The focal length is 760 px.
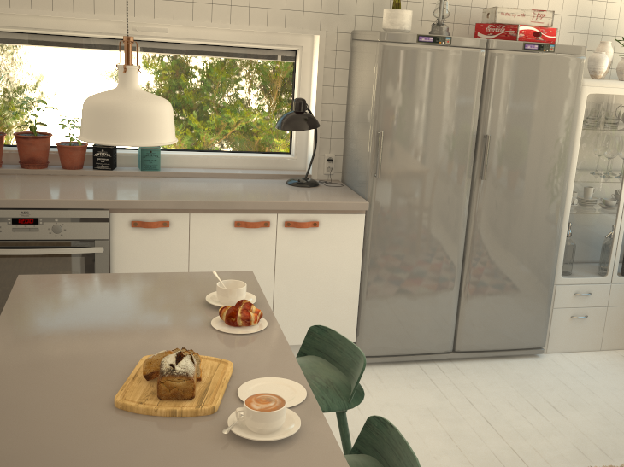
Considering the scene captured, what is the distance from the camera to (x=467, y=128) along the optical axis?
3.86 meters

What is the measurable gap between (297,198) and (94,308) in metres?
1.59

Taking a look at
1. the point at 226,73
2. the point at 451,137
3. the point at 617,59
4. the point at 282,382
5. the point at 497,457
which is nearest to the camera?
the point at 282,382

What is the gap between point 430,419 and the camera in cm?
356

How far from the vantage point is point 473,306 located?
163 inches

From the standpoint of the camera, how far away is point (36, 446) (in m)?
1.57

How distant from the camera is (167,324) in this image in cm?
224

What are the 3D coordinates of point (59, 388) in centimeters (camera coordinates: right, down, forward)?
(-60, 37, 182)

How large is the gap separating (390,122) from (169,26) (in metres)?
1.29

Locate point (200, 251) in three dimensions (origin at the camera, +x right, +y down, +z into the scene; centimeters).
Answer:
(-53, 9, 367)

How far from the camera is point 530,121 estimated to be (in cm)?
392

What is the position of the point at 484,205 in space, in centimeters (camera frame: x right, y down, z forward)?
(92, -15, 399)

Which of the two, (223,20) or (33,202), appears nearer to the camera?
(33,202)

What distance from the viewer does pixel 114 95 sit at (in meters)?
1.74

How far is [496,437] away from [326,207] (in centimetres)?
134

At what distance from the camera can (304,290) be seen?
3.84 meters

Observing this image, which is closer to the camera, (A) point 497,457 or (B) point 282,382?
(B) point 282,382

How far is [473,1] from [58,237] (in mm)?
2555

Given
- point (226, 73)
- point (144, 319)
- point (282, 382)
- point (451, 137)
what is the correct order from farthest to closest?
1. point (226, 73)
2. point (451, 137)
3. point (144, 319)
4. point (282, 382)

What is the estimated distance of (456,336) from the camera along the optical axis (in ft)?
13.7

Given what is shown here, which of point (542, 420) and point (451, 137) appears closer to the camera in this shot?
point (542, 420)

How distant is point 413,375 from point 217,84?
1.91 m

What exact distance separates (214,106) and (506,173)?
1.64m
